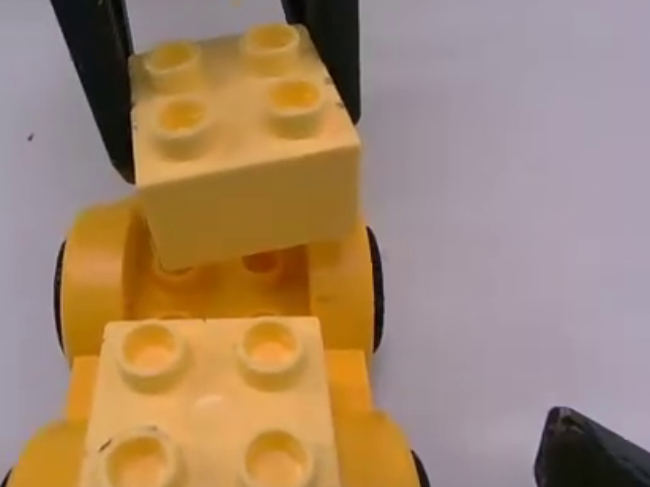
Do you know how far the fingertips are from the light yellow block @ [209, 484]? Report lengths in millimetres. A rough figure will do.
about 23mm
